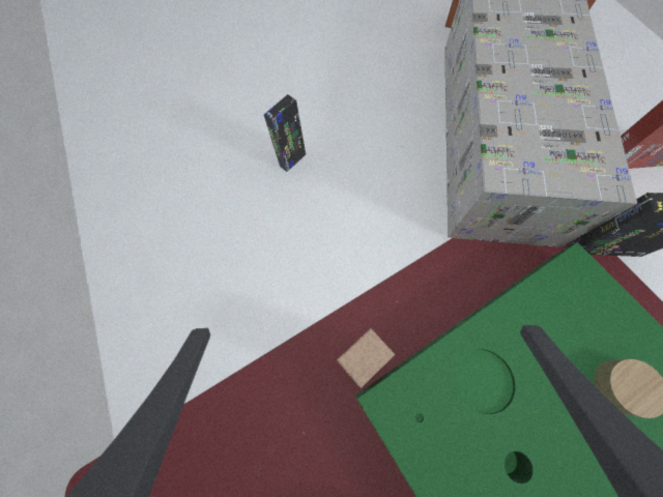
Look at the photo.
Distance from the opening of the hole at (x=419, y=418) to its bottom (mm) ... 3 millimeters
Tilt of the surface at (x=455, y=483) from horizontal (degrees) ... 0°
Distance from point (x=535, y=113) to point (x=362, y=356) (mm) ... 198 millimeters
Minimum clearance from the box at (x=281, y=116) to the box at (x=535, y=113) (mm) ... 130 millimeters
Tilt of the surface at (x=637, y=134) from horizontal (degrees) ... 90°
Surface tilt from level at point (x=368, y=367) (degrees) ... 0°
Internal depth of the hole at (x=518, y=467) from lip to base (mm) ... 19 millimeters
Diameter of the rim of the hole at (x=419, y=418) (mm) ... 5 millimeters
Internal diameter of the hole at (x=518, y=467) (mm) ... 16 millimeters
